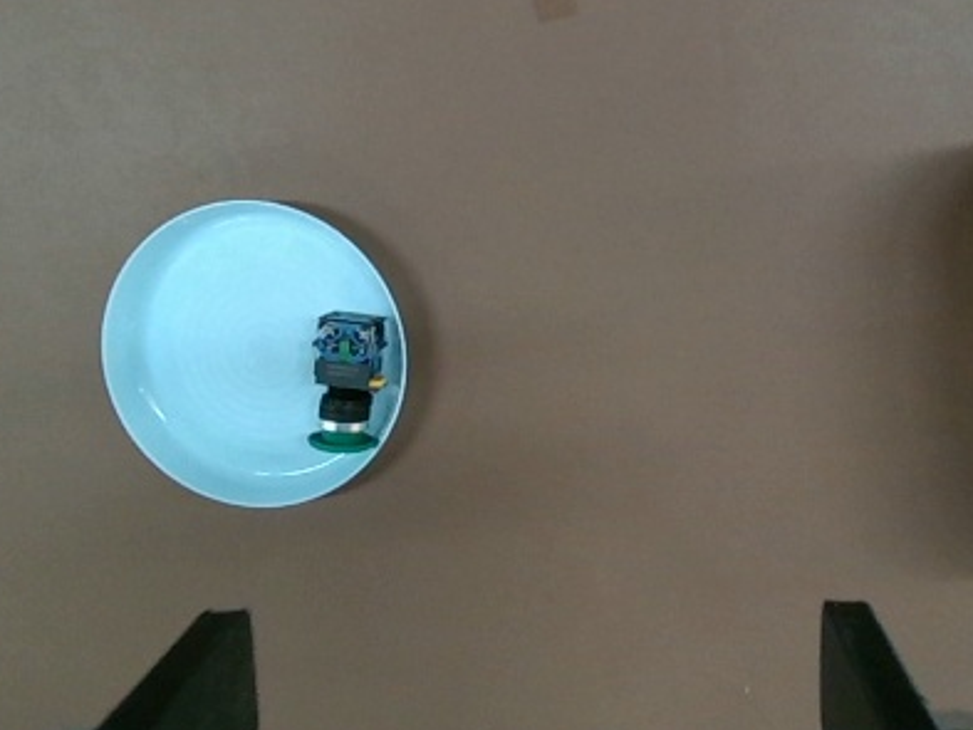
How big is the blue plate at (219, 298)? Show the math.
Real size ≈ 18.3 cm
Edges: (253, 201), (253, 506)
Size in pixels = 506 - 201 = 305 px
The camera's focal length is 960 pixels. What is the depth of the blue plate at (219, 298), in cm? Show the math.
Depth = focal length × real size / size in pixels = 960 × 18.3 / 305 = 57.6 cm
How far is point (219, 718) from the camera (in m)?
0.136
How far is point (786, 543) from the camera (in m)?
0.572
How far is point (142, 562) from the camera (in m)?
0.605
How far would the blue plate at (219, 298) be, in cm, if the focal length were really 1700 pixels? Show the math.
Depth = focal length × real size / size in pixels = 1700 × 18.3 / 305 = 102.0 cm
